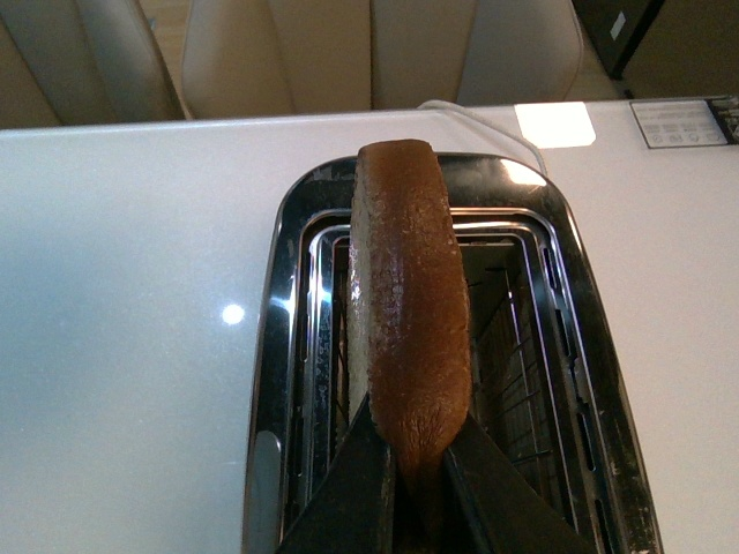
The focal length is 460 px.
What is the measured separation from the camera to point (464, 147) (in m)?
0.498

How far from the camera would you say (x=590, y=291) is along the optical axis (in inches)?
8.18

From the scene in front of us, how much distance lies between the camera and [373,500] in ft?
0.208

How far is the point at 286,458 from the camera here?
17.4 centimetres

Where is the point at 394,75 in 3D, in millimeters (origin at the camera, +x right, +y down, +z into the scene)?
(36, -303, 672)

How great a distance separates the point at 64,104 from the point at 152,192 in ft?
1.174

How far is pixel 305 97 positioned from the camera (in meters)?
0.655

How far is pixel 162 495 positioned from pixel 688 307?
1.552ft

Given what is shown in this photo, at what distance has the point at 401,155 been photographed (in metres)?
0.104

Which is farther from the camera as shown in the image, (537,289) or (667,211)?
(667,211)

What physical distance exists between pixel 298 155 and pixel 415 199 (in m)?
0.427

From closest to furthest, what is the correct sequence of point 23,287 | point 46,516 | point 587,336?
1. point 587,336
2. point 46,516
3. point 23,287

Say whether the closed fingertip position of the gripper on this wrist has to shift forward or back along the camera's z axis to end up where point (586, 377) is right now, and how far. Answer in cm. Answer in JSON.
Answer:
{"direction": "forward", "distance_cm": 8.8}

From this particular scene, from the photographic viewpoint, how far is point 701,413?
0.373 m

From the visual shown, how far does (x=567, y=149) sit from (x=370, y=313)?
489 millimetres

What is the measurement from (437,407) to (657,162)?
1.745ft

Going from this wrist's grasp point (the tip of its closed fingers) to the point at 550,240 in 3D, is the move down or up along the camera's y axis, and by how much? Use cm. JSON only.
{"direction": "up", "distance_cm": 4.2}

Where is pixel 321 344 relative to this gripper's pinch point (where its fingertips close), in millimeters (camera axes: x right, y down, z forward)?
(-28, 4, 97)

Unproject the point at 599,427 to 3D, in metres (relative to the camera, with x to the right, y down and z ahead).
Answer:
(0.090, 0.057, 0.179)

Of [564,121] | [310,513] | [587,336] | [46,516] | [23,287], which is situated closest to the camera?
[310,513]

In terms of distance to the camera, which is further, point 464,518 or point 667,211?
point 667,211

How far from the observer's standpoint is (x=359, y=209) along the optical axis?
0.341 ft

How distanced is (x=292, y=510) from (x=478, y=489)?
0.123 meters

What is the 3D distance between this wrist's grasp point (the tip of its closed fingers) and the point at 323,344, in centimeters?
10.1

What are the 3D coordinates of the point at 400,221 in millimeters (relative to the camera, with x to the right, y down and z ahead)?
(6, -12, 91)

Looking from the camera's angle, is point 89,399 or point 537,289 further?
point 89,399

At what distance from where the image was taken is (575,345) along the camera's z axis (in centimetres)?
19.6
